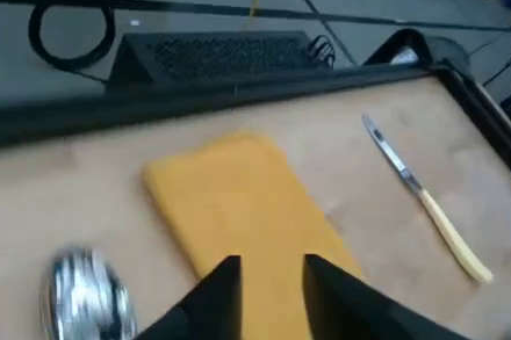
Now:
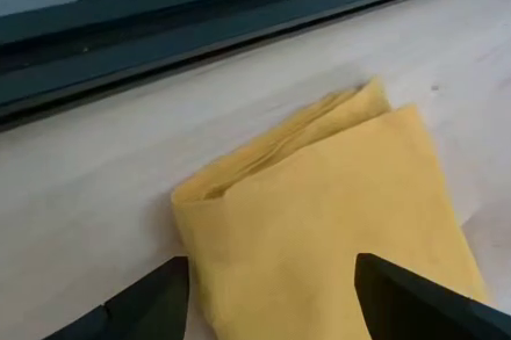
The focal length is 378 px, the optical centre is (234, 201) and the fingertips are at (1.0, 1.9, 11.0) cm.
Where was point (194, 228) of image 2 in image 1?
[161, 178]
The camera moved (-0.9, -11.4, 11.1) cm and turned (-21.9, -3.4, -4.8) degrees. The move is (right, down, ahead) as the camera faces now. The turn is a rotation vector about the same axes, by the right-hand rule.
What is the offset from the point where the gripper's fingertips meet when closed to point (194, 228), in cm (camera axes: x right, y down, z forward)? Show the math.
Match in image 1: (161, 178)
Lens distortion: small
Without the rotation = (161, 178) rotated by (21.9, 3.4, 4.8) degrees = (187, 17)
Parallax in y = 17 - 228 = -211 px
Pixels from centre = 17 - 201 = -184 px
Depth = (focal length * move down - pixels from centre * move ahead) / parallax = (378 * (-11.4) - (-184) * 11.1) / (-211) = (-4309.2 - (-2042.4)) / (-211) = -2266.8 / (-211) = 10.7 cm
Right of the camera = (x - centre x) * depth / focal length = (194 - 234) * 10.7 / 378 = -1.1 cm
Down from the camera = (y - centre y) * depth / focal length = (228 - 201) * 10.7 / 378 = 0.8 cm
From the fingertips = (right, down, depth) - fingertips = (-1.1, 0.8, 10.7) - (1.0, 1.9, 11.0) = (-2.1, -1.1, -0.3) cm
Is that point where the fingertips would close? maybe
